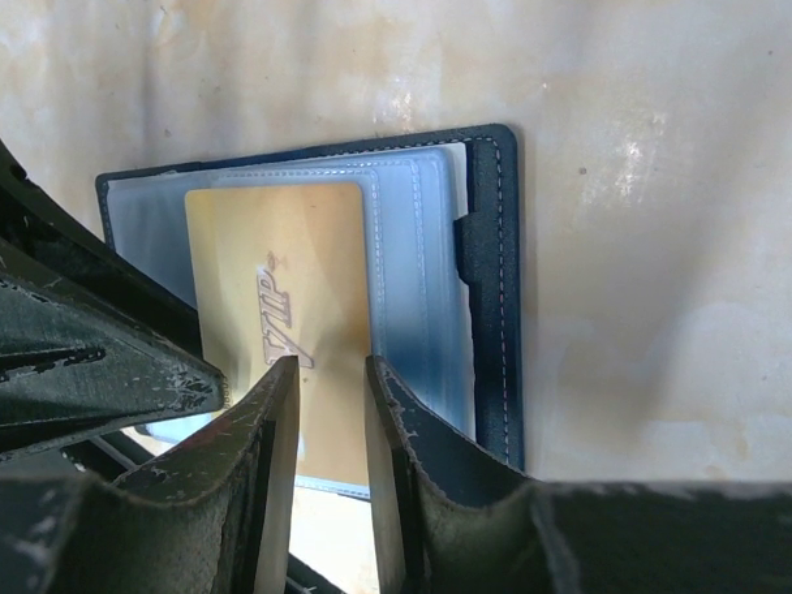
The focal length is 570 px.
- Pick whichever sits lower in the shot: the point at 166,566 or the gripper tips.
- The point at 166,566 is lower in the shot.
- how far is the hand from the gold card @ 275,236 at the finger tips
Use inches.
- I'd put it at 1.5 in.
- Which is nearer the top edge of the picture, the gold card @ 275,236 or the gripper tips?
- The gold card @ 275,236 is closer to the top edge than the gripper tips.
